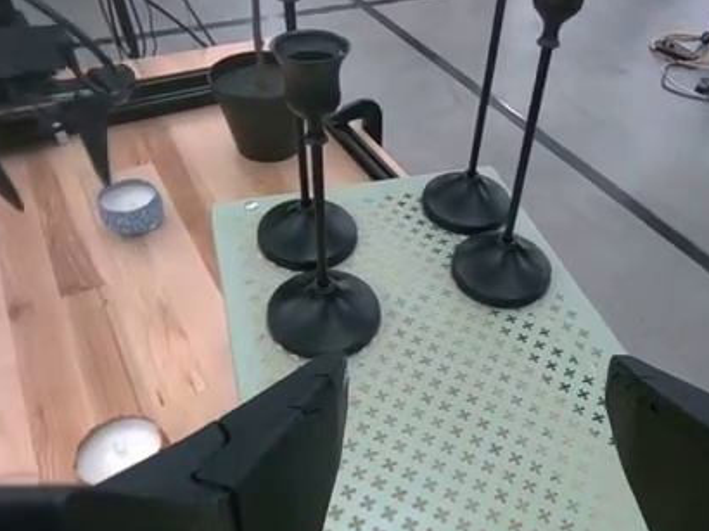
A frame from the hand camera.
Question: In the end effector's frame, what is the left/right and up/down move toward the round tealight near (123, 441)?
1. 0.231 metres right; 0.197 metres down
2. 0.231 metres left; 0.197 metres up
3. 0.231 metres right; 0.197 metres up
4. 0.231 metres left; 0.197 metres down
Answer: 4.

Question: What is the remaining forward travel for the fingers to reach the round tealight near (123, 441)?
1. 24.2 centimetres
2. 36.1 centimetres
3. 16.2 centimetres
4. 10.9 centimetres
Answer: 1.

